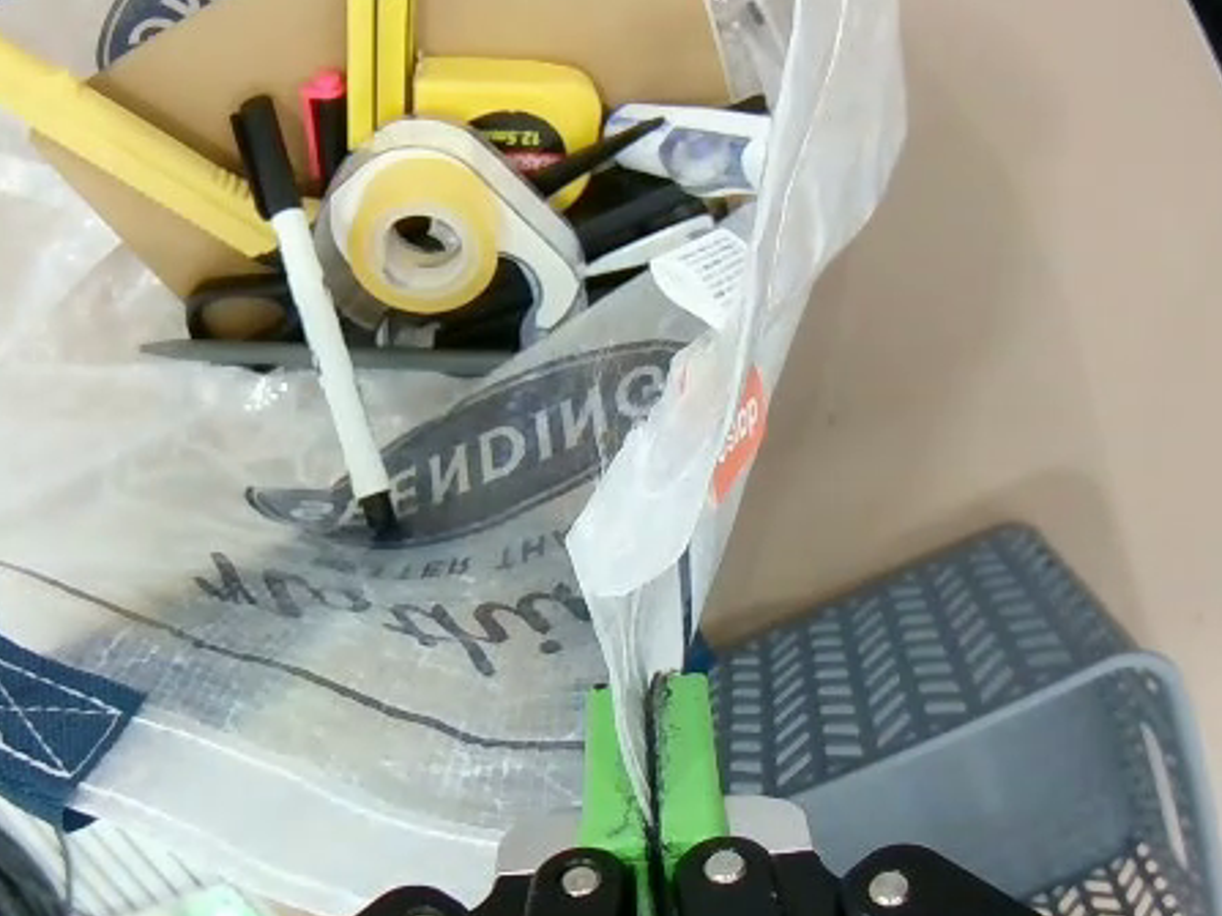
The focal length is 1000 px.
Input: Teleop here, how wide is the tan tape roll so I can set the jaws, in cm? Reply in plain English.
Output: 4.5 centimetres
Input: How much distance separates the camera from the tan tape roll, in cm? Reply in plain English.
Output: Maybe 28.7 centimetres.
